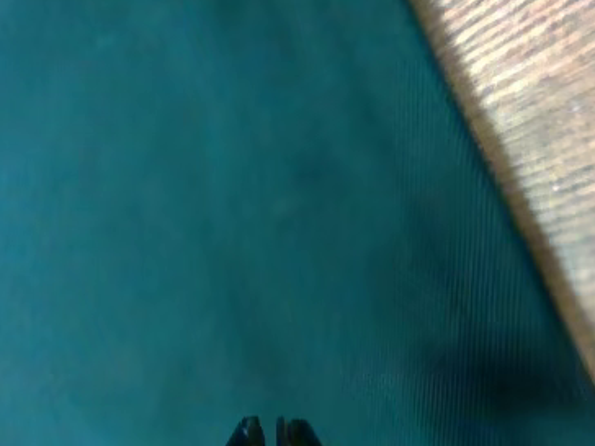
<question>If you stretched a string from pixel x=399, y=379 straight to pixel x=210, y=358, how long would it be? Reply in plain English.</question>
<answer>roughly 59 millimeters</answer>
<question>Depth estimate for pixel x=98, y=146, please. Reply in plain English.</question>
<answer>The depth is 173 millimeters.</answer>
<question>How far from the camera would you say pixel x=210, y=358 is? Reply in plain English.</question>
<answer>The camera is 148 millimeters from pixel x=210, y=358.</answer>
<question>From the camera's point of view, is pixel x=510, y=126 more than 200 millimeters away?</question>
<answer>no</answer>
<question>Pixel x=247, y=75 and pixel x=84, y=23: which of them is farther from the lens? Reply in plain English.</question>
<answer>Pixel x=84, y=23, it's more distant.</answer>
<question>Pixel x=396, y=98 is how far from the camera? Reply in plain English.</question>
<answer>Somewhere near 107 millimeters.</answer>
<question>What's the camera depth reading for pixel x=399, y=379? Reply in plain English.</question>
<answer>111 millimeters from the camera.</answer>
